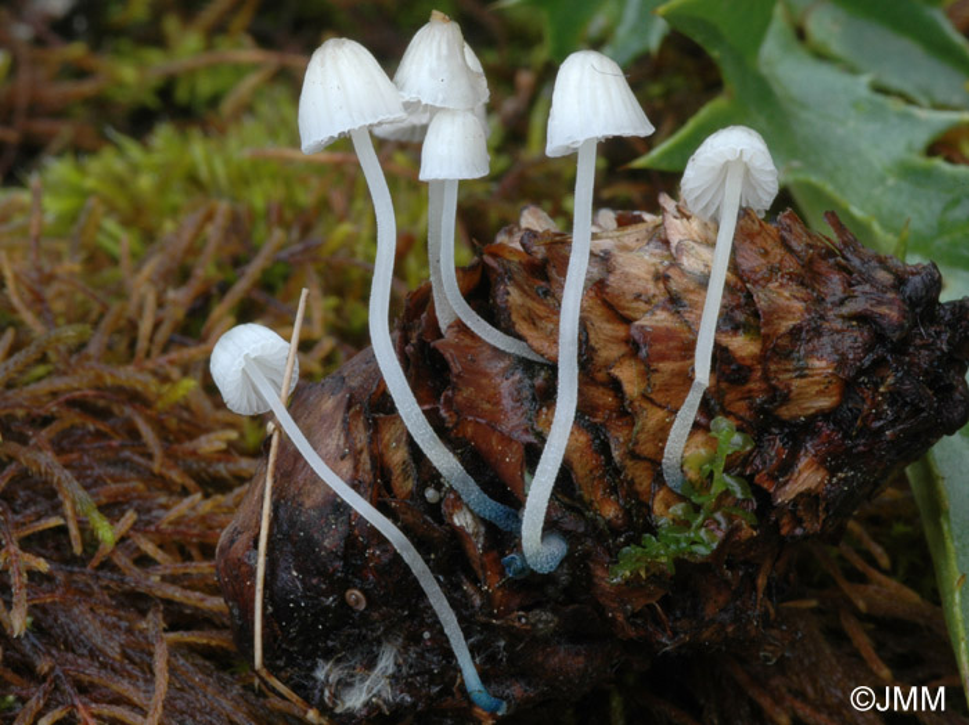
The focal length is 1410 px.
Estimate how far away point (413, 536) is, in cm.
13.0
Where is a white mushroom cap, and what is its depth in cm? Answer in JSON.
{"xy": [343, 94], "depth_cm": 12.3}
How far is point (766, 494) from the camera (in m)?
0.129
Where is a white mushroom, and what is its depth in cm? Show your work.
Pixel: (568, 133)
Endpoints: (539, 569), (597, 54)
Size in the image = √((597 − 539)² + (569 − 54)²) = 518 px
True size ≈ 4.5 cm
Distance from the camera = focal length × true size / size in the image = 1410 × 4.5 / 518 = 12.2 cm
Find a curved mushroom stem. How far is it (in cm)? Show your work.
Pixel: (568, 379)
Endpoints: (539, 570), (593, 139)
Size in the image = √((593 − 539)² + (570 − 139)²) = 434 px
True size ≈ 3.8 cm
Distance from the camera = focal length × true size / size in the image = 1410 × 3.8 / 434 = 12.3 cm
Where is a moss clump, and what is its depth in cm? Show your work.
Pixel: (695, 511)
Endpoints: (644, 577), (750, 440)
Size in the image = √((750 − 644)² + (577 − 440)²) = 173 px
True size ≈ 1.6 cm
Distance from the camera = focal length × true size / size in the image = 1410 × 1.6 / 173 = 13.0 cm
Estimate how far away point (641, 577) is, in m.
0.128
